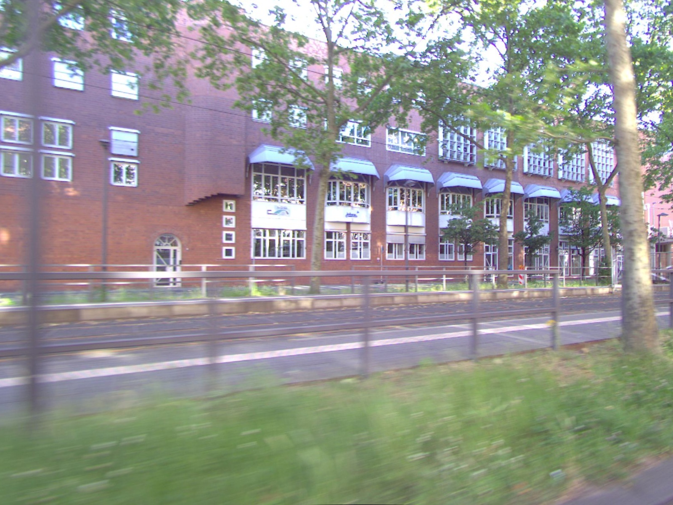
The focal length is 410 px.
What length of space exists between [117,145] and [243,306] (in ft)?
60.9

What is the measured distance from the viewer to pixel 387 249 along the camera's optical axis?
36.9m

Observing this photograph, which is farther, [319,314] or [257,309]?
[257,309]

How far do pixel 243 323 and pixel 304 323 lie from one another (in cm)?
133

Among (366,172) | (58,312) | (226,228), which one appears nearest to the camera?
(58,312)

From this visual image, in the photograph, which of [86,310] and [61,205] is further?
[61,205]

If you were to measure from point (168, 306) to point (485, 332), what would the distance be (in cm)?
825

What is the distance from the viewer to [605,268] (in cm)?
2427

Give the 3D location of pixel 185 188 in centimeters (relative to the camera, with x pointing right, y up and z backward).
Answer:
(-953, 388, -2696)

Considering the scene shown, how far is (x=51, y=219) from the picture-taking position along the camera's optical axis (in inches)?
953

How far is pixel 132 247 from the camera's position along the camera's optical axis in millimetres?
25852

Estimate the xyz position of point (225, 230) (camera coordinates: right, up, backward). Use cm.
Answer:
(-761, 147, -2917)

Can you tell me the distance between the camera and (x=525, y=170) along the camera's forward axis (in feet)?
135

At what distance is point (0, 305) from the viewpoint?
9.93 m

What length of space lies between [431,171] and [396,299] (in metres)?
24.1

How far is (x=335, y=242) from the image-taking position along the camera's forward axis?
31862mm

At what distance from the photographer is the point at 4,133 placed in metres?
27.5

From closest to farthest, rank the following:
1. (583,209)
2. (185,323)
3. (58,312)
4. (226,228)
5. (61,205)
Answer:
1. (185,323)
2. (58,312)
3. (61,205)
4. (226,228)
5. (583,209)

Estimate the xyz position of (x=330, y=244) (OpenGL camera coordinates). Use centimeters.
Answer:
(-39, 57, -3157)

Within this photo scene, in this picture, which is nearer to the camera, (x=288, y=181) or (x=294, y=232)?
(x=294, y=232)

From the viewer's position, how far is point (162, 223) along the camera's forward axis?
26609 millimetres

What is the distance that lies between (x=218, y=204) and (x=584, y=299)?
869 inches

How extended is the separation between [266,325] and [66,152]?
21.7 meters
